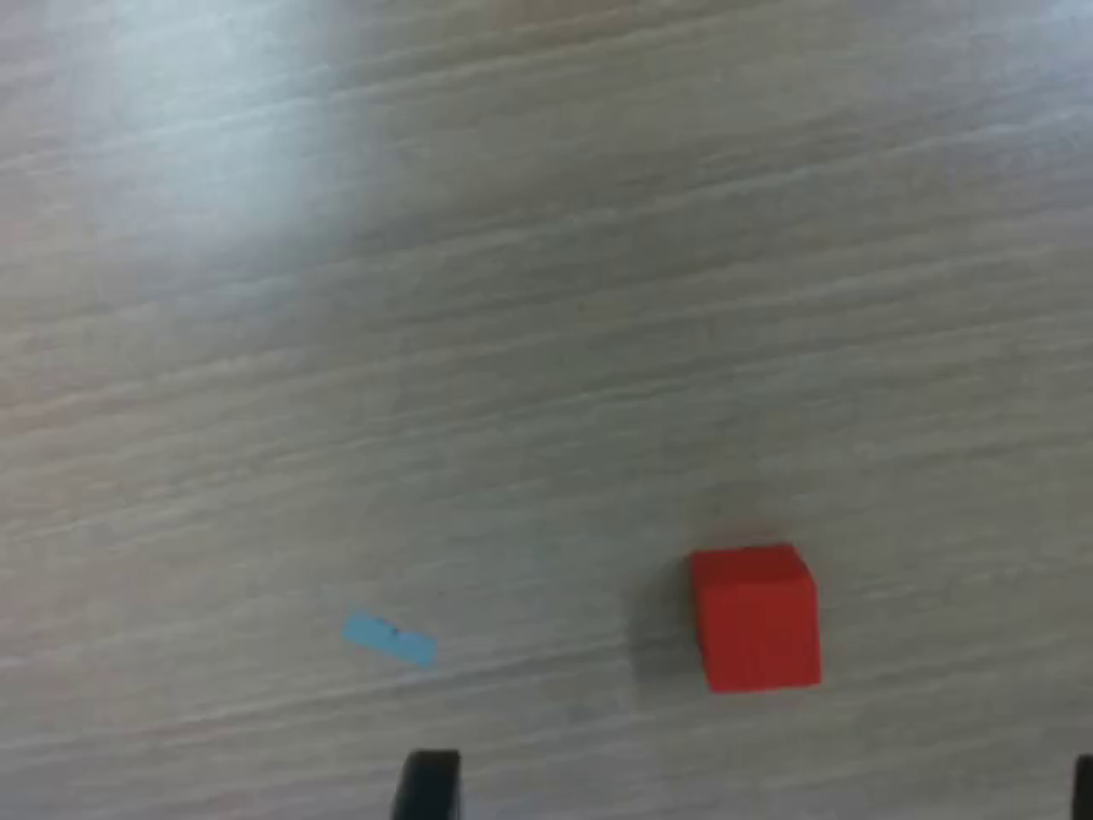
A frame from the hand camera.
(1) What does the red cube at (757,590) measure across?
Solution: I'd say 2.6 centimetres.
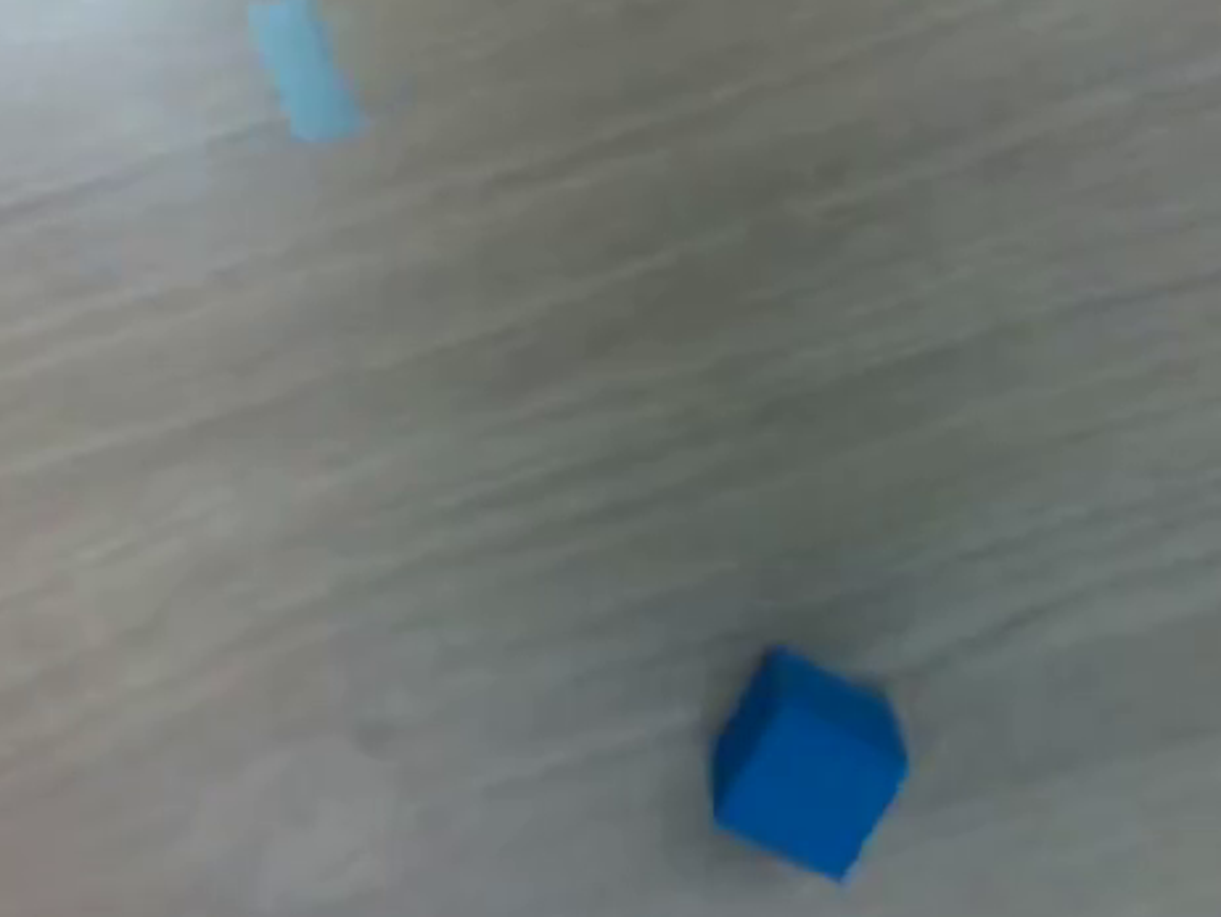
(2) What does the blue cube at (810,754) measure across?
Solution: I'd say 3.2 centimetres.
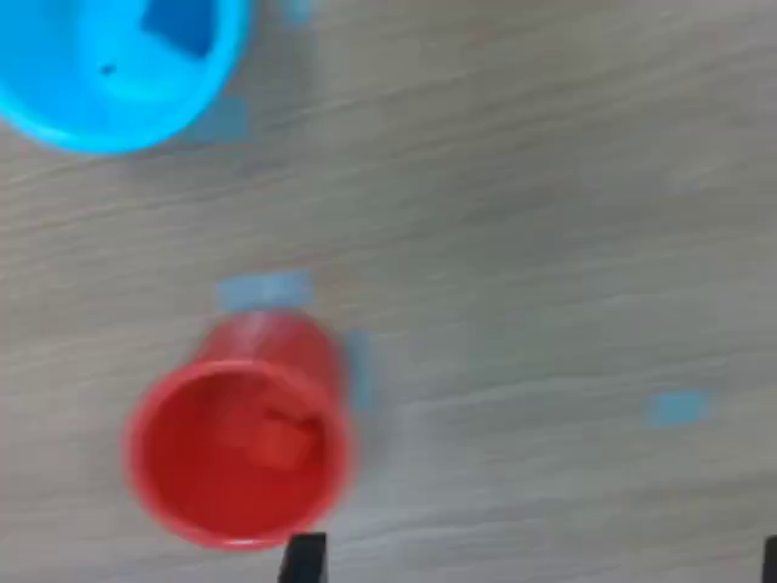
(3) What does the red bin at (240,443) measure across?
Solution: I'd say 11.0 centimetres.
